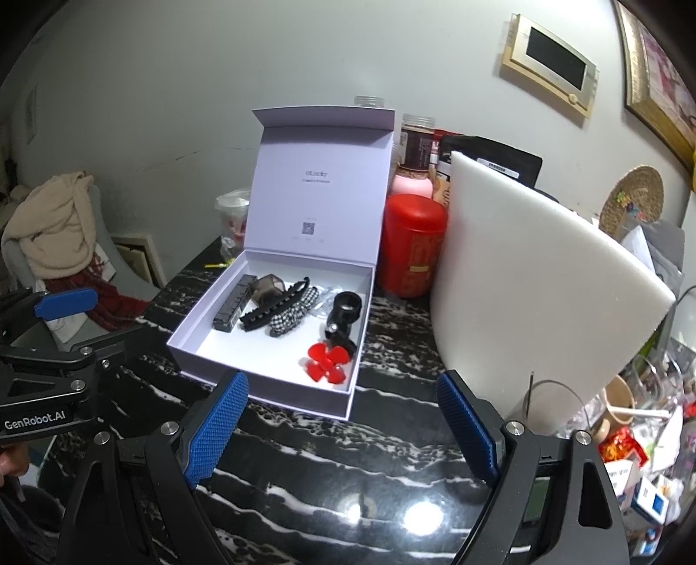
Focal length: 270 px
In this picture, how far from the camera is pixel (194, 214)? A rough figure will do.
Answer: 69 centimetres
